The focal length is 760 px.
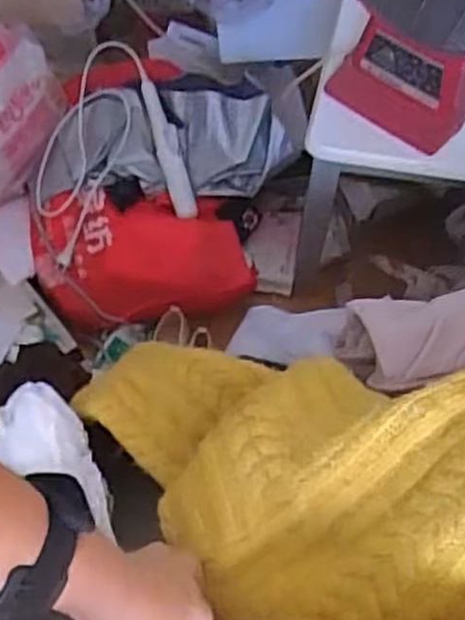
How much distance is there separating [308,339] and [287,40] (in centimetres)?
80.6

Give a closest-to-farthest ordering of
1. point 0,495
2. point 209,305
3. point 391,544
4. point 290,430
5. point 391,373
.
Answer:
point 0,495 → point 391,544 → point 290,430 → point 391,373 → point 209,305

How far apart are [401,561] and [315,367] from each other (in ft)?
0.622

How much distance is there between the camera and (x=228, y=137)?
1216 mm

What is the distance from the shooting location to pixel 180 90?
1270mm

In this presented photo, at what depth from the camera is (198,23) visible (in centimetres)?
139.3

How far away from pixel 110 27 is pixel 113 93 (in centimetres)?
18.2

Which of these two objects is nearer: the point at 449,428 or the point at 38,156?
the point at 449,428

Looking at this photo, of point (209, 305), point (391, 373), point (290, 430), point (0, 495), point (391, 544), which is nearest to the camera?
point (0, 495)

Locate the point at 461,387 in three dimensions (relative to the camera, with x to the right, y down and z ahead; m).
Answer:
(0.175, 0.060, 0.578)

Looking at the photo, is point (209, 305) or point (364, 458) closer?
point (364, 458)

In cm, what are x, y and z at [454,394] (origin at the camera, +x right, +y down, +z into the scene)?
(17.0, 6.5, 57.5)

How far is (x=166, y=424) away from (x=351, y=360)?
0.186 metres

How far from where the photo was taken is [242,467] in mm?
597

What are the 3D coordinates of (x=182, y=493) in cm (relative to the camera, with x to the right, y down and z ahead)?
(-4.0, 14.7, 60.1)

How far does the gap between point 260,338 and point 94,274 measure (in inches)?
20.54

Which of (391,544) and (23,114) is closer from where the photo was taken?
(391,544)

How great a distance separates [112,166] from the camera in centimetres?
122.6

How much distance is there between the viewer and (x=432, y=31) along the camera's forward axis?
889 mm

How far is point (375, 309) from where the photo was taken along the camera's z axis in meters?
0.741

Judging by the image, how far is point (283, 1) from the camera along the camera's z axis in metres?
1.377

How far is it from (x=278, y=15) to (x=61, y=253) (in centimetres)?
58.2

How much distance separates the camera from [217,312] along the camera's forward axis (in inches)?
48.36
